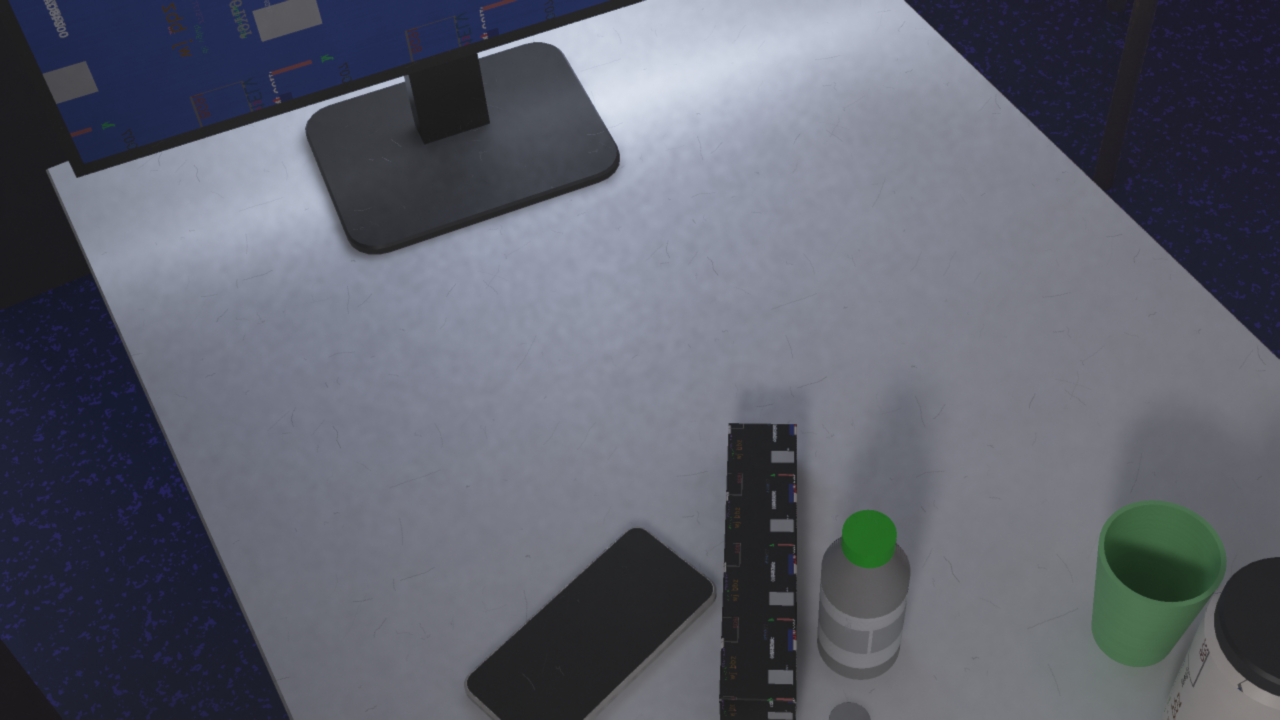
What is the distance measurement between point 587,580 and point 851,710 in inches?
7.18

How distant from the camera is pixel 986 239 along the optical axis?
117.9cm

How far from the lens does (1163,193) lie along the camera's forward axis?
7.254 feet

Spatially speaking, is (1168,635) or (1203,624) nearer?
(1203,624)

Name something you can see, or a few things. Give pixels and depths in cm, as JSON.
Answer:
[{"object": "phone", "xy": [593, 634], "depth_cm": 98.8}, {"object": "monitor", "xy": [321, 51], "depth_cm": 114.6}]

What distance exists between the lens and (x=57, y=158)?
207.4cm

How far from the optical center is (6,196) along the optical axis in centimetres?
207.6

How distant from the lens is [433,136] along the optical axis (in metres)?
1.259

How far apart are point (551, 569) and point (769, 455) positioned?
15.7cm

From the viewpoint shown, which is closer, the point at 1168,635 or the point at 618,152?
the point at 1168,635

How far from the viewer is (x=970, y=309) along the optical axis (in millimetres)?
1139

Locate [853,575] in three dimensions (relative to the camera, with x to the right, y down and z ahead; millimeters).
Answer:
(119, 120, 892)

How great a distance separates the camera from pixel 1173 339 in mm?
1112

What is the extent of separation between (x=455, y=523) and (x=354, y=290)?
0.224 m

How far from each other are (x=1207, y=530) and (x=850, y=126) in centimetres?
47.3

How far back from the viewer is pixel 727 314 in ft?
3.771

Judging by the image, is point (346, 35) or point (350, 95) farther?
point (350, 95)

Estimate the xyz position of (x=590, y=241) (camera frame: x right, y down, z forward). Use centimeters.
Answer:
(-3.7, -8.9, 120.1)
